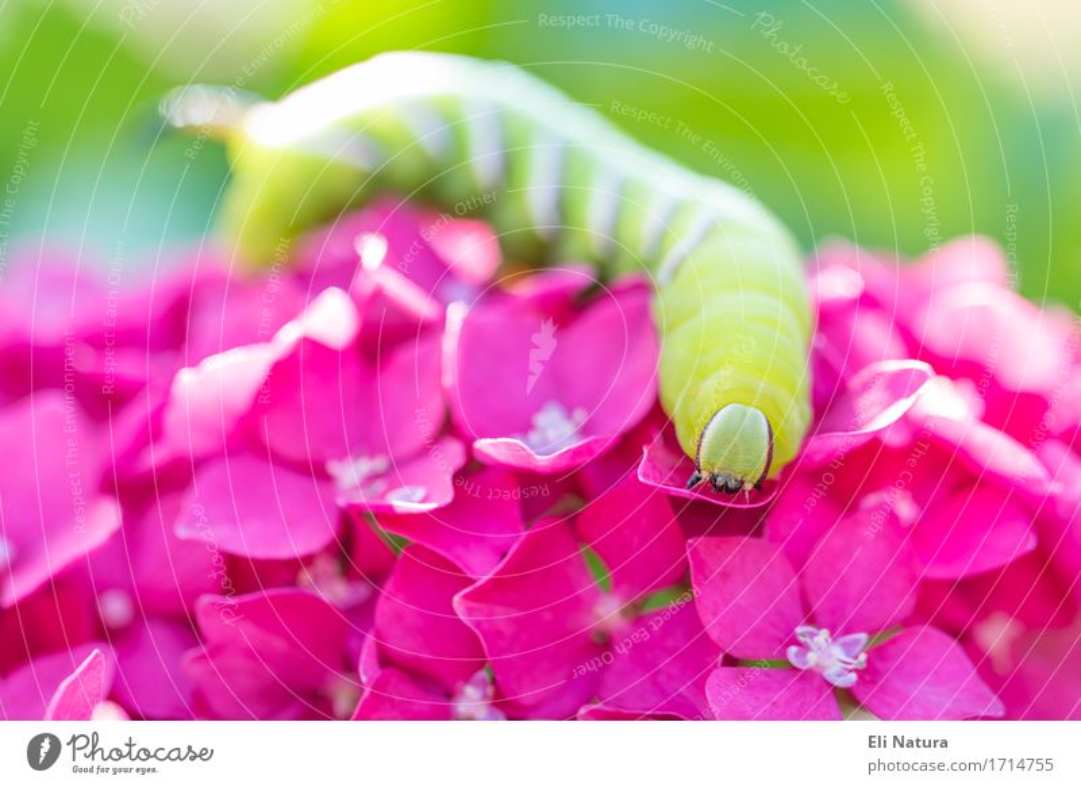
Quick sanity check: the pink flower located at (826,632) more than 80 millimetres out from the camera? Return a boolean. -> True
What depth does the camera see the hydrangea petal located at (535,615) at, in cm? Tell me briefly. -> From the lens, the hydrangea petal located at (535,615) is about 15 centimetres away.
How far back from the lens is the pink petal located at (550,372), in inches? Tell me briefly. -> The depth of the pink petal located at (550,372) is 6 inches.
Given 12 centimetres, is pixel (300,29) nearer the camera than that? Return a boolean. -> False
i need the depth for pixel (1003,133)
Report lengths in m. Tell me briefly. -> From the lens, pixel (1003,133) is about 0.18 metres away.
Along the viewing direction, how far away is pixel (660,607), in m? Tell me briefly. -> Looking through the camera, pixel (660,607) is about 0.15 metres away.
